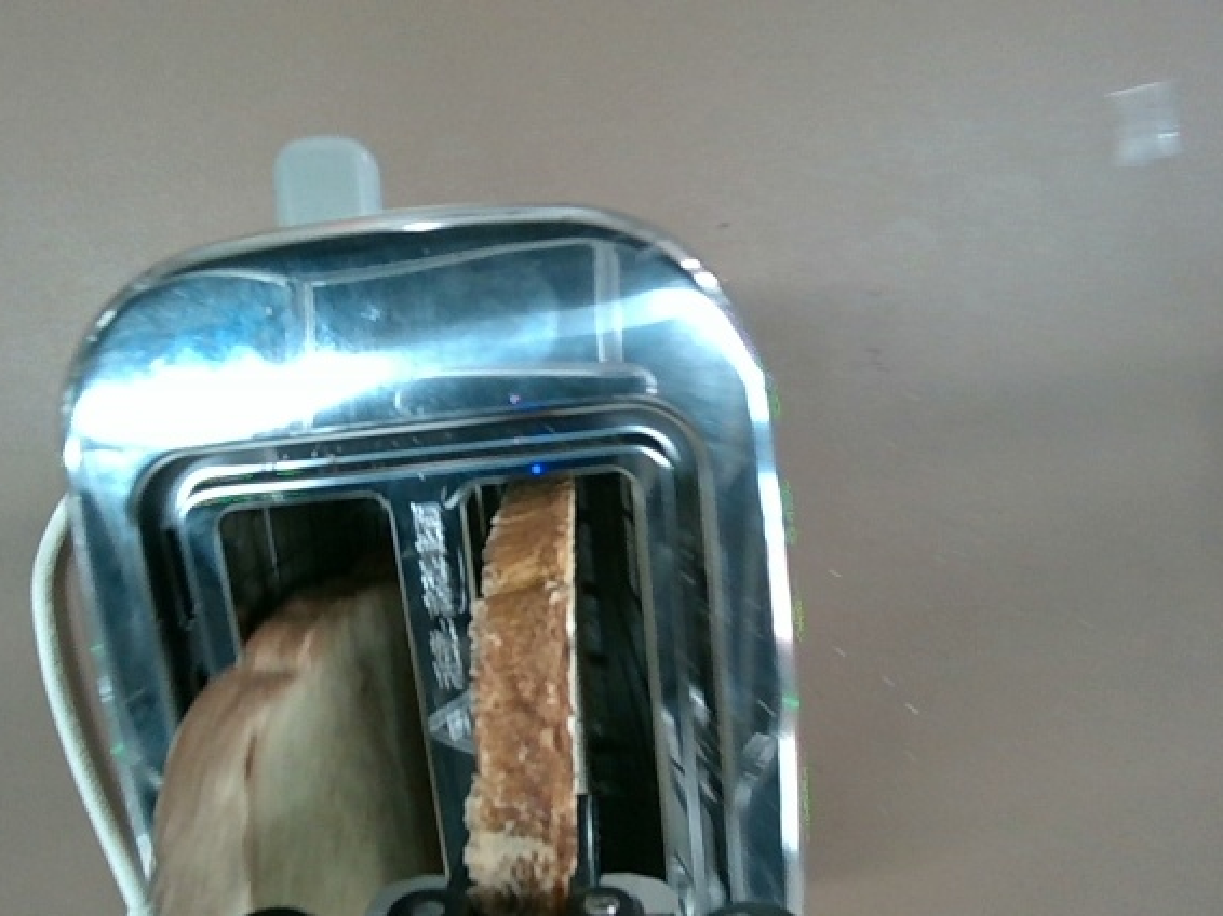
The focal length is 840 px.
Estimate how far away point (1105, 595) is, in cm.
37.9
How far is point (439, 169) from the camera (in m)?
0.333
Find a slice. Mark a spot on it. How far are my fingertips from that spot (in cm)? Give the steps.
Where the fingertips would meet: at (537, 844), depth ≈ 16.4 cm
Slice: at (523, 815), depth ≈ 12.4 cm
Forward = object depth − fingertip depth = 12.4 − 16.4 = -4.0 cm
Right of the fingertips ≈ 0.0 cm
Down from the fingertips ≈ -2.0 cm
Straight-line distance = √(forward² + right² + down²) = √((-4.0)² + 0.0² + (-2.0)²) = 4.5 cm
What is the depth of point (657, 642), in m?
0.185
